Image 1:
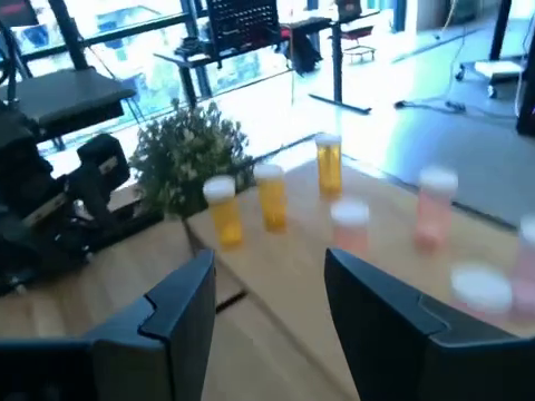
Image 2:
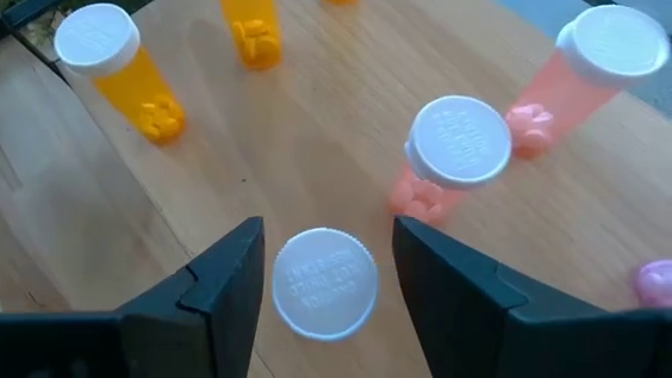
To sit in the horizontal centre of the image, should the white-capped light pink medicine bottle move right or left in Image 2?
left

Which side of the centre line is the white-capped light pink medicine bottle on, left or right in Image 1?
right

